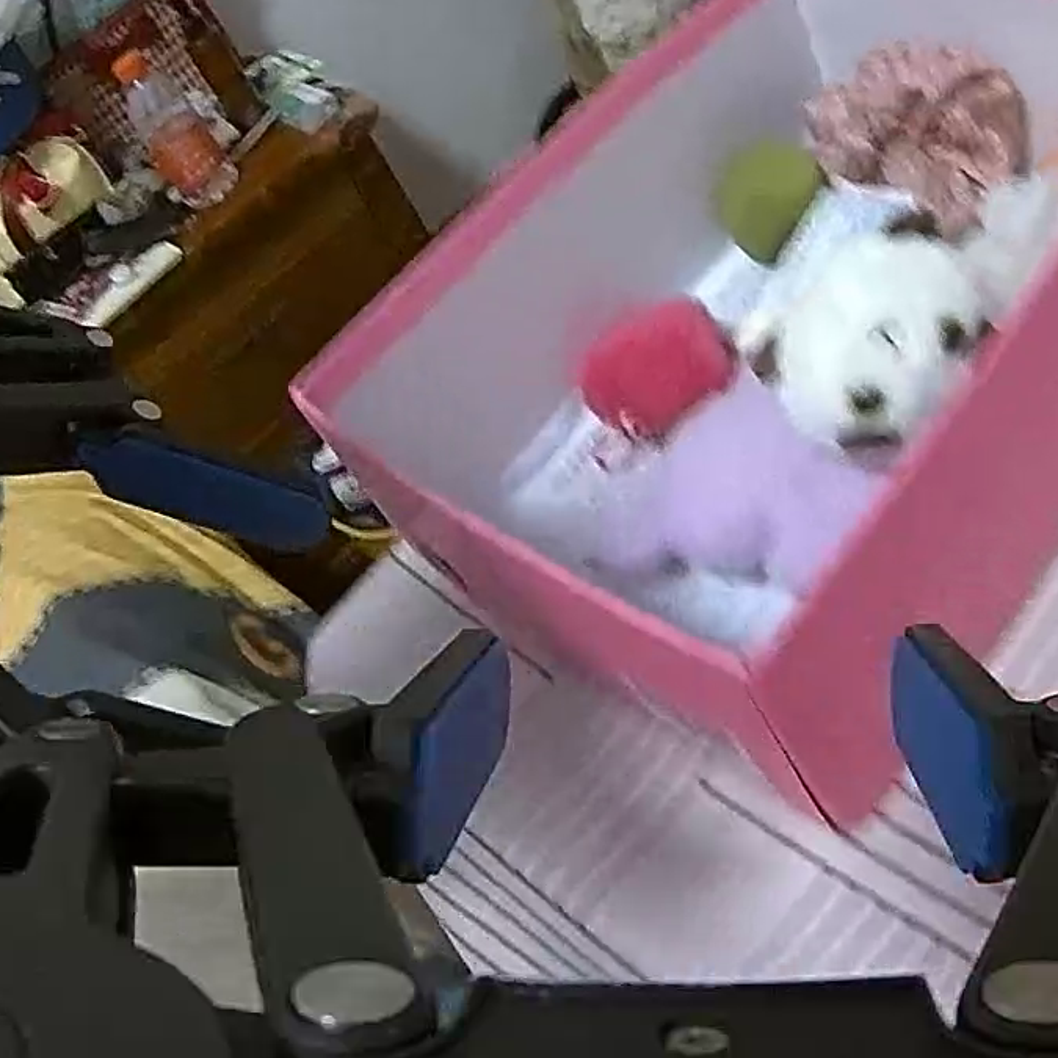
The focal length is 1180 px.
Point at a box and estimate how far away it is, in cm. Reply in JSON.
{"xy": [458, 364], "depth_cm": 42.4}
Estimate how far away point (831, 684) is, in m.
0.28
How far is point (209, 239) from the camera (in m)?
1.06
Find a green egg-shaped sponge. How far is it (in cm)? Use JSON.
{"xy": [762, 195], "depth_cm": 47.5}
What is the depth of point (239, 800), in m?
0.08
